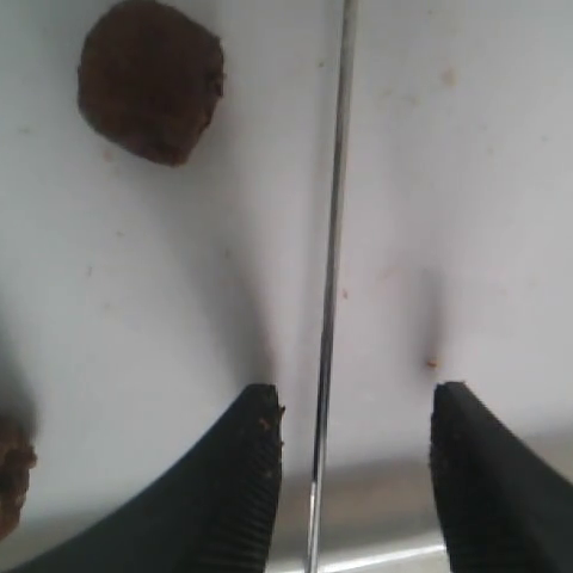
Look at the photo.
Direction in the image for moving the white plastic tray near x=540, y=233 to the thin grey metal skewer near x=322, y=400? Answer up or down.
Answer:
Down
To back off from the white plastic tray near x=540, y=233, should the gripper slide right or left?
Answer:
Left
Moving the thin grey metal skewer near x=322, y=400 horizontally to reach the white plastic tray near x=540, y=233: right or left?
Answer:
Right
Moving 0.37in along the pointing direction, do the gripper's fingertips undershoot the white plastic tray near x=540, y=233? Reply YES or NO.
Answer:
YES
